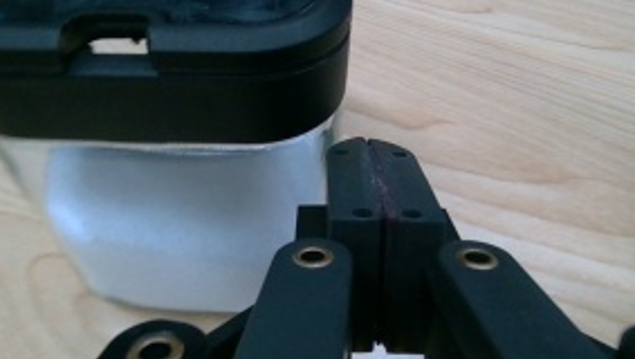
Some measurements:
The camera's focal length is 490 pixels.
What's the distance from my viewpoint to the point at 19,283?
142 millimetres
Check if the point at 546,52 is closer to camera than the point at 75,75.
no
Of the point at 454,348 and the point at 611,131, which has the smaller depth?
the point at 454,348
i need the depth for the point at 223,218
105 millimetres
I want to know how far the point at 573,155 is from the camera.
177 millimetres
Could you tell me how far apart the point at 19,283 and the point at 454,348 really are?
128 millimetres
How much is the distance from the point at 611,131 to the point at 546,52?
55 millimetres
